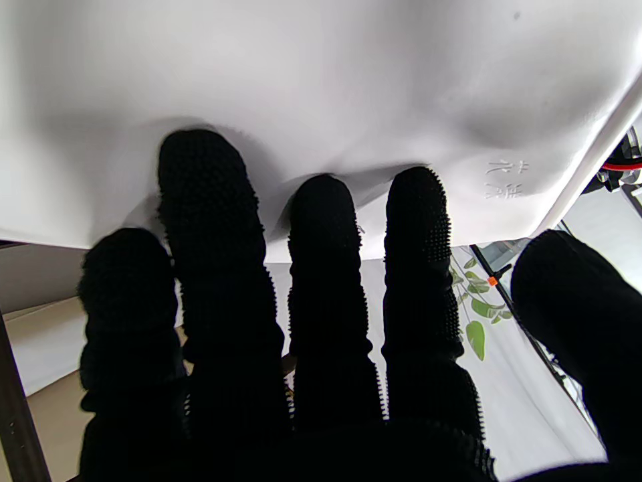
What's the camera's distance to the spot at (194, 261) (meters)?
The camera is 0.068 meters from the spot at (194, 261).
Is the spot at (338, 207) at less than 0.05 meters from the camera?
no
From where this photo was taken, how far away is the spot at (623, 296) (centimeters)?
The depth is 6.3 centimeters.
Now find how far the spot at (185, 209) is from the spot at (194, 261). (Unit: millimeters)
It's about 10 millimeters.
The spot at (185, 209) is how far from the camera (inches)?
Around 2.7 inches.
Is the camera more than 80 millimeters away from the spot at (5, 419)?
yes
